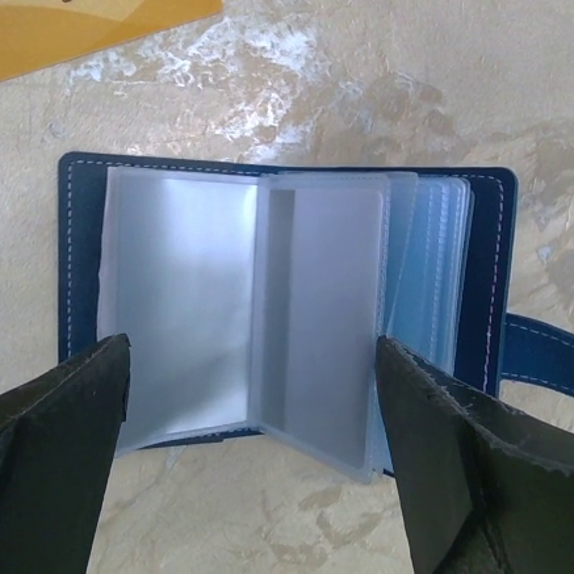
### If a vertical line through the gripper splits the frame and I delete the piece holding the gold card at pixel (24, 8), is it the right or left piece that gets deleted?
left

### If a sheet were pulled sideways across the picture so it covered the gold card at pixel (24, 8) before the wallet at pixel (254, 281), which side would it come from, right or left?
left

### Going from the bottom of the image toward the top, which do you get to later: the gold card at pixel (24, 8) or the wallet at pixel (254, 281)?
the gold card

